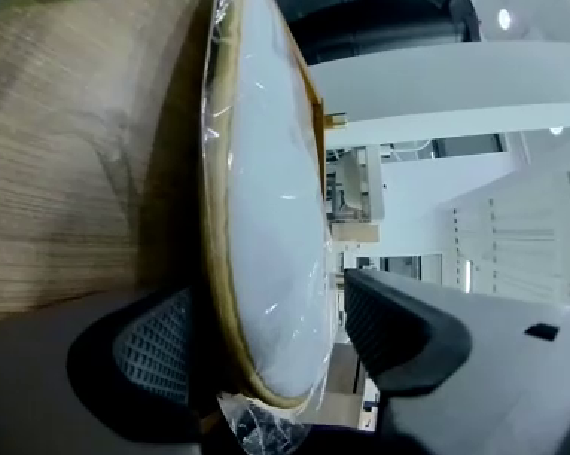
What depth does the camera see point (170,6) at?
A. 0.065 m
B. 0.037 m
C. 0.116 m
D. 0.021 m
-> A.
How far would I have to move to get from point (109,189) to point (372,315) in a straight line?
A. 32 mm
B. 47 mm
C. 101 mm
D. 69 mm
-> C.
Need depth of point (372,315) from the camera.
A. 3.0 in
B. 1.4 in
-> A.
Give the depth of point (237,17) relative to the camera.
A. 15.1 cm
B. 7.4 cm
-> B.
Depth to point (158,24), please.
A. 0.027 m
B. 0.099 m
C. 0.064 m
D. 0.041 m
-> C.
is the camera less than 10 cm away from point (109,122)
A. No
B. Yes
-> B.
